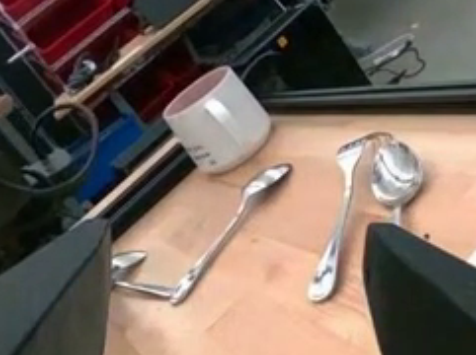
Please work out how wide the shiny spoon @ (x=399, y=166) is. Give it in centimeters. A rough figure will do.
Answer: 4 cm wide.
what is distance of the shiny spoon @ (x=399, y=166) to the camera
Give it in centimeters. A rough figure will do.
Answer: It's roughly 45 cm from the lens.
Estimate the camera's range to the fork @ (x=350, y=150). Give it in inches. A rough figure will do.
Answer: Its depth is about 20 in.
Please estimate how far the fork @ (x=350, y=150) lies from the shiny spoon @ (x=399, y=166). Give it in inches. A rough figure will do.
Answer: Roughly 3 in.
